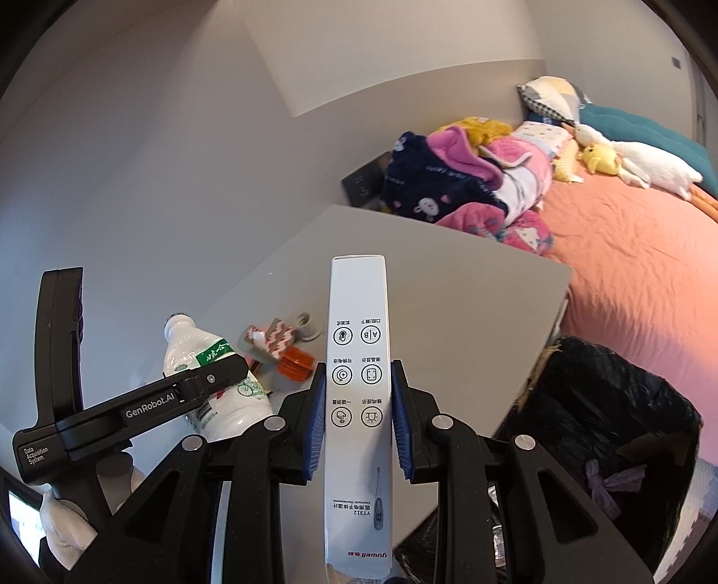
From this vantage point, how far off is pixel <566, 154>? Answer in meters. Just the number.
0.855

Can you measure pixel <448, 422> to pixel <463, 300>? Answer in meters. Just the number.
0.252

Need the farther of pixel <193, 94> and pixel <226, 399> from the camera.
pixel <193, 94>

